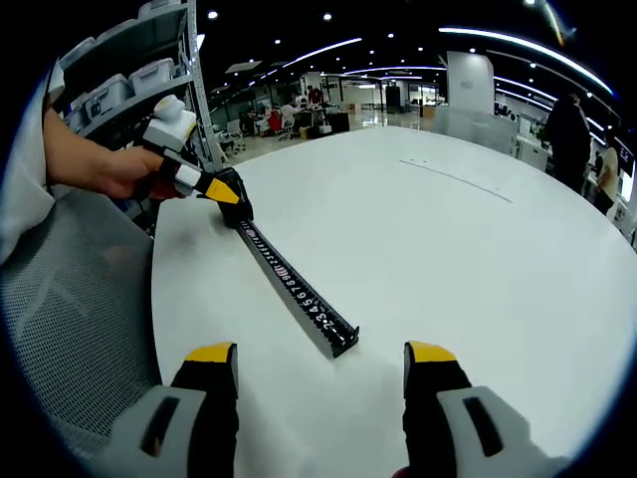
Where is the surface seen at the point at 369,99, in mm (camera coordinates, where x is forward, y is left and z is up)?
(4955, -1387, 4340)

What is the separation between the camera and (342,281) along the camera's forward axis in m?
0.20

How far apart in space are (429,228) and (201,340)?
29.3 cm

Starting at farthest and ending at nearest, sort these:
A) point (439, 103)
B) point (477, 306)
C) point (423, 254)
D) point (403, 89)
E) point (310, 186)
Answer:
point (403, 89) → point (439, 103) → point (310, 186) → point (423, 254) → point (477, 306)

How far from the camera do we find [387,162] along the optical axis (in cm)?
46.7

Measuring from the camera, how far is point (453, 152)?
539mm

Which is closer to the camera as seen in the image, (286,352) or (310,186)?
(286,352)

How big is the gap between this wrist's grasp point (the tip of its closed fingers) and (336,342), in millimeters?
16

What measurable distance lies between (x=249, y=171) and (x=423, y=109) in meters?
6.14

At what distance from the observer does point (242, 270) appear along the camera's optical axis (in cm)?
23.1

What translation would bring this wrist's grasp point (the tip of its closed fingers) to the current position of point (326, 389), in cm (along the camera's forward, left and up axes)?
(-0.1, 0.1, -4.0)

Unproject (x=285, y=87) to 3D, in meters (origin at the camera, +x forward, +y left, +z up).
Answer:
(4.839, 1.102, 4.727)

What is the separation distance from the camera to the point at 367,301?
18.2cm

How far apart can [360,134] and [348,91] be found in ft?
19.12

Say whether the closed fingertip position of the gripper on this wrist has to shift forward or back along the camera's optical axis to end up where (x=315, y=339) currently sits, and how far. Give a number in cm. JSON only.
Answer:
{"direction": "forward", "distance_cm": 3.3}

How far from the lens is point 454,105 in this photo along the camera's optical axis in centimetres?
391.7

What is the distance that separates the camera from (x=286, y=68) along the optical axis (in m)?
4.45

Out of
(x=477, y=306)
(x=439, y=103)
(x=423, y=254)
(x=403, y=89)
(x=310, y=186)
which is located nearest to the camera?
(x=477, y=306)

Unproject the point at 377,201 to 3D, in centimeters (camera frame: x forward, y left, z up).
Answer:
(31.7, -8.7, 7.1)

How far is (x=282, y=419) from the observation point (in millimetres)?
108

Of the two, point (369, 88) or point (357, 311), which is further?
point (369, 88)

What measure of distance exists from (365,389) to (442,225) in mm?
228

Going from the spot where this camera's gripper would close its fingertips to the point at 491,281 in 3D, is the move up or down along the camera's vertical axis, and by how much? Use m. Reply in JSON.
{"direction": "up", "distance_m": 0.025}

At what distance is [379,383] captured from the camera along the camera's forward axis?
123 millimetres

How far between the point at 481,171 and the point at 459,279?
0.43m

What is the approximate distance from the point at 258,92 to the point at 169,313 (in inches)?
262.61
